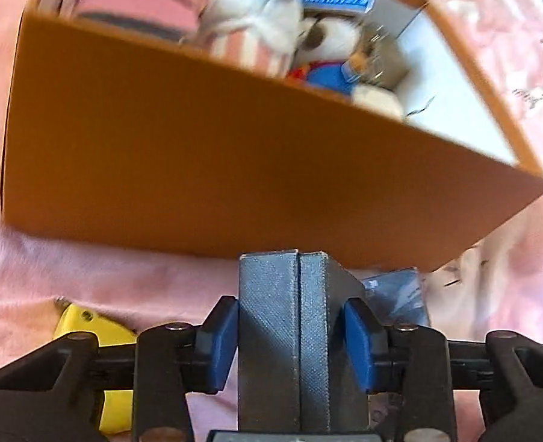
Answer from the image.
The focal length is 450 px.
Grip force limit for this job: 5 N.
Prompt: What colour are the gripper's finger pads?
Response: Blue

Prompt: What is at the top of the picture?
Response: An open box of small items

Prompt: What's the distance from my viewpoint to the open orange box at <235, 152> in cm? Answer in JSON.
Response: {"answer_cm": 16.6}

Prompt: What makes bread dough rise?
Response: Yeast

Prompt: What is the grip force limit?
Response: 5 N

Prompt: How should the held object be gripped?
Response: Gently, by its sides

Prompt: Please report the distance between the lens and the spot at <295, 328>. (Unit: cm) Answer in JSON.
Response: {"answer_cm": 12.7}

